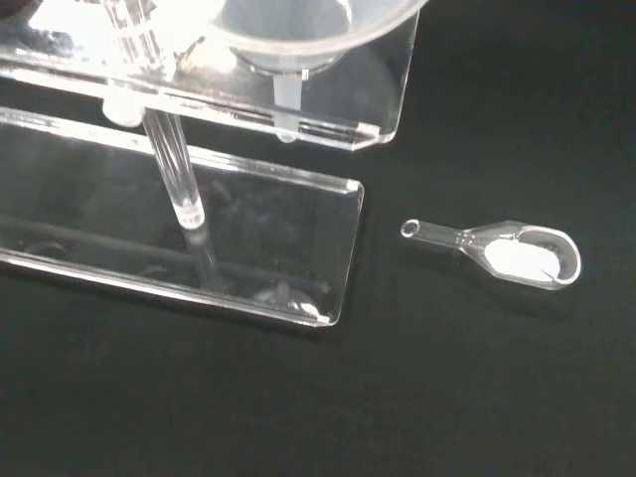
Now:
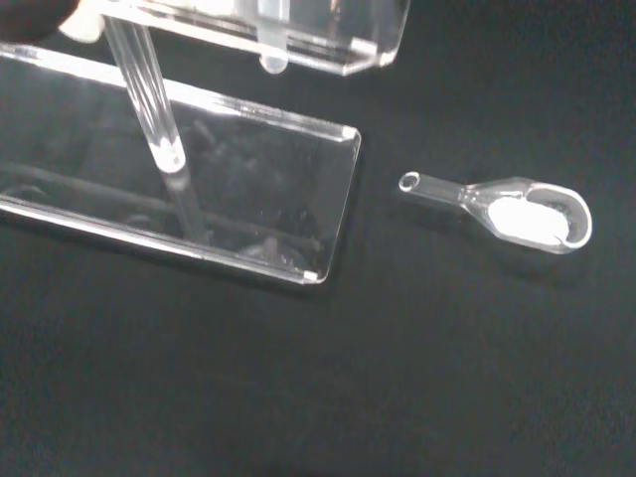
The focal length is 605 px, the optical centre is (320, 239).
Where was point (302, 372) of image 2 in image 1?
[319, 409]
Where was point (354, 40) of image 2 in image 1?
[360, 124]
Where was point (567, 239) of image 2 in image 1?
[559, 277]
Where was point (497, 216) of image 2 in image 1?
[493, 257]
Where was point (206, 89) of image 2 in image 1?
[221, 152]
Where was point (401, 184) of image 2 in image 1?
[403, 231]
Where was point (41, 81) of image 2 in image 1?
[71, 150]
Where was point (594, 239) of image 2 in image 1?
[584, 275]
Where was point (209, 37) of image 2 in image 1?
[236, 124]
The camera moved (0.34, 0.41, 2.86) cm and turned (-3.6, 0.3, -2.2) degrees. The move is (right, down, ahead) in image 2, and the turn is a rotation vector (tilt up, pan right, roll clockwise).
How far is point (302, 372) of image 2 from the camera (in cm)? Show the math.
Match in image 1: (319, 409)
Lens distortion: small
With the camera's turn undone = (319, 409) rotated by (3.6, -0.3, 2.2) degrees = (310, 368)
Parallax in x = 310 − 302 = 8 px, too small to triangulate
Depth by eye ≈ 30.8 cm
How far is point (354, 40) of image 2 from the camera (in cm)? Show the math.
Match in image 1: (360, 124)
Lens distortion: small
With the camera's turn undone = (360, 124) rotated by (3.6, -0.3, 2.2) degrees = (363, 86)
Parallax in y = 86 − 40 = 46 px
Pixels from centre = 86 − 239 = -153 px
Depth = (focal length × move down − pixels from centre × move ahead) ÷ parallax = (605 × 0.41 − (-153) × 2.86) ÷ 46 = (248.05 − (-437.58)) ÷ 46 = 685.63 ÷ 46 = 14.9 cm
